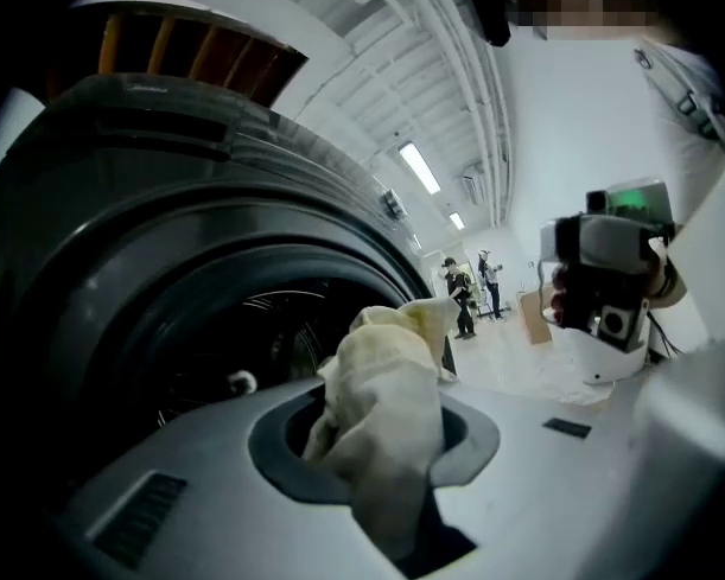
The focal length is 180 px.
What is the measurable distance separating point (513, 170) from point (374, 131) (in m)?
2.441

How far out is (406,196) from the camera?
3.001 metres

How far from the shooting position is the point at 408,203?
325.9 centimetres

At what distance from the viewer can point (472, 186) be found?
262.2cm

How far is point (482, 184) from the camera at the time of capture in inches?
102.23

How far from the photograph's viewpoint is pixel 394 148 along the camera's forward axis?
1.966 meters

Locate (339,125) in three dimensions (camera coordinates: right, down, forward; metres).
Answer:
(-0.239, -1.672, 1.421)

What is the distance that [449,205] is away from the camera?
3.504m

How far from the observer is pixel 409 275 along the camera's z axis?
26.3 centimetres

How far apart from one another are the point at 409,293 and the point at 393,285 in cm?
3.8

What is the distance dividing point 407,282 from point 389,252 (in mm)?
53

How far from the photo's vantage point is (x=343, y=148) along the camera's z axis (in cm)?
187.4

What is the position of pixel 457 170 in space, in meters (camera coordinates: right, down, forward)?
(1.591, -2.022, 2.456)

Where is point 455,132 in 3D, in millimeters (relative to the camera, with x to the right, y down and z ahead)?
(1216, -2094, 1733)

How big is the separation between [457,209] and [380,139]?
2.725 m

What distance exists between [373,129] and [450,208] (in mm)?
2678

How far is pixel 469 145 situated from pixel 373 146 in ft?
4.950

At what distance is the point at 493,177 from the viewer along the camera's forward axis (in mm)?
2373
